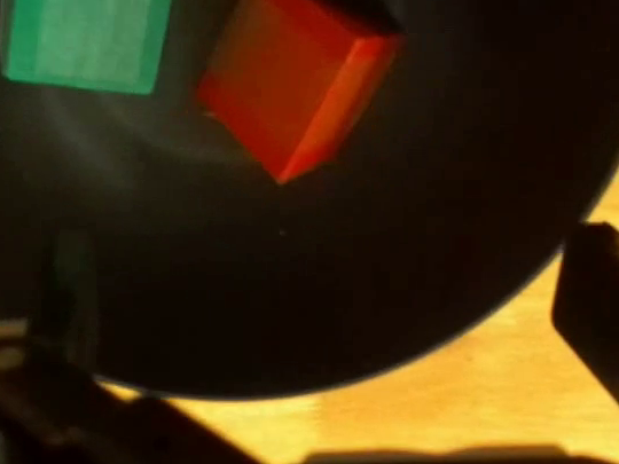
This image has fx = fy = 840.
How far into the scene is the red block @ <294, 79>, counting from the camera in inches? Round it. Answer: Somewhere near 9 inches.
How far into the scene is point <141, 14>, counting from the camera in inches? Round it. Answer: Somewhere near 8 inches.
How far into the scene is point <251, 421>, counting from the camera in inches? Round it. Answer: Somewhere near 12 inches.
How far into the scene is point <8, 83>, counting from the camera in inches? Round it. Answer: Somewhere near 9 inches.
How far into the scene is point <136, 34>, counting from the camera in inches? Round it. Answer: Somewhere near 8 inches.
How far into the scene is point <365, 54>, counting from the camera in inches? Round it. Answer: Somewhere near 8 inches.
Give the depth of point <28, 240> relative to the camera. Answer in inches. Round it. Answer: The depth is 8 inches.
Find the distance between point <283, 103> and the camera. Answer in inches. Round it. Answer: Depth: 9 inches.
